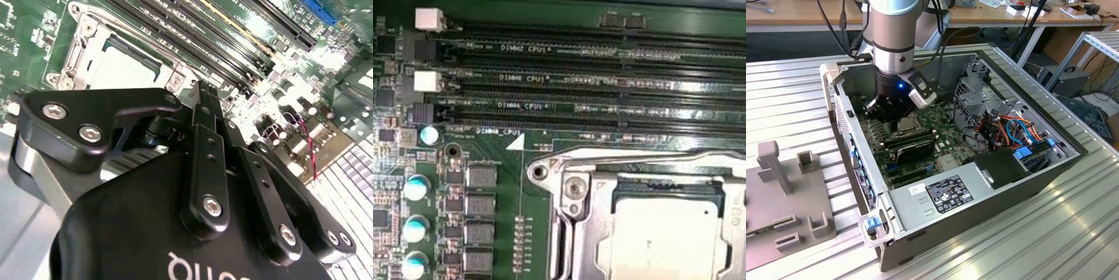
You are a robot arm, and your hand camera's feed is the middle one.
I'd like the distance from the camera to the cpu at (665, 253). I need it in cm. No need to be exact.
~19 cm

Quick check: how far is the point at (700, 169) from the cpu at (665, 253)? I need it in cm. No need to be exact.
~3 cm

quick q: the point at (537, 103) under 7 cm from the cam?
no

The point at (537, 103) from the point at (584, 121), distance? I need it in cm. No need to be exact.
~2 cm

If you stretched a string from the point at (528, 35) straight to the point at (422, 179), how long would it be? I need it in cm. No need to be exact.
~6 cm

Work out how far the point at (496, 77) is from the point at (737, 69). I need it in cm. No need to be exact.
~9 cm

